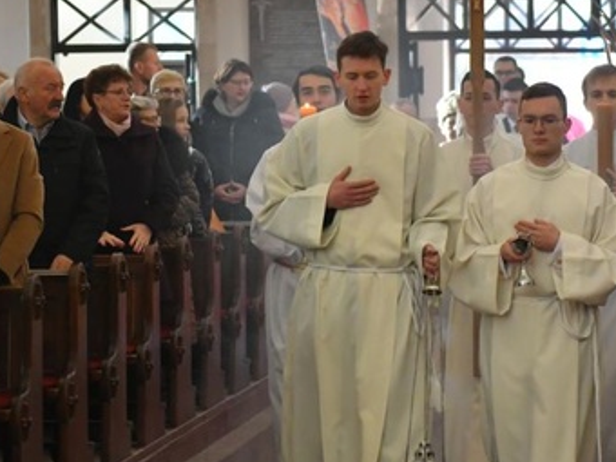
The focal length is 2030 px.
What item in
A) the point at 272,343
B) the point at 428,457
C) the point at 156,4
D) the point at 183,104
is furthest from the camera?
the point at 156,4

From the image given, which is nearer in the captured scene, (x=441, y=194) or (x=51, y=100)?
(x=441, y=194)

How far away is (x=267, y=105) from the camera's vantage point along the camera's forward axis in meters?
12.9

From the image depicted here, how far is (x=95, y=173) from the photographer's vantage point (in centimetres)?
939

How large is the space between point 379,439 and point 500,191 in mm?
1052

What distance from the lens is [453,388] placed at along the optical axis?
29.9 ft

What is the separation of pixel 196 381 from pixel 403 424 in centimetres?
400

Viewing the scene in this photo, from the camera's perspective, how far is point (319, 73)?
10.7 meters

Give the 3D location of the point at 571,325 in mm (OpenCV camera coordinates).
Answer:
(960, 344, 7380)

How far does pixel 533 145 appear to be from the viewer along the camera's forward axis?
756cm

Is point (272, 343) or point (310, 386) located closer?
point (310, 386)

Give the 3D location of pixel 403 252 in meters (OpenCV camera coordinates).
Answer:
(0.35, 0.08, 7.41)

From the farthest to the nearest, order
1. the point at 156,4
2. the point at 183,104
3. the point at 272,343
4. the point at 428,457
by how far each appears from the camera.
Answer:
the point at 156,4
the point at 183,104
the point at 272,343
the point at 428,457

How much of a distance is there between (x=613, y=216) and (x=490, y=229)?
1.52 feet

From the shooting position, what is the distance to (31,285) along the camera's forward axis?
8.09 m

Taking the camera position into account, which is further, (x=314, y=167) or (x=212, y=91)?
(x=212, y=91)

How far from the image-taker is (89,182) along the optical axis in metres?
9.38

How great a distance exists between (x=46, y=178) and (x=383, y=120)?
7.67 feet

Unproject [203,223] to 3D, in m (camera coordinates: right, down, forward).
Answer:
(-0.57, -0.04, 11.21)

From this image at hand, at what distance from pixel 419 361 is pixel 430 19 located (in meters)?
11.3

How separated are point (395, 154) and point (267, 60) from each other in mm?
10366

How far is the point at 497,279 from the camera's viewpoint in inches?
291

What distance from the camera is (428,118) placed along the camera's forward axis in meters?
18.5
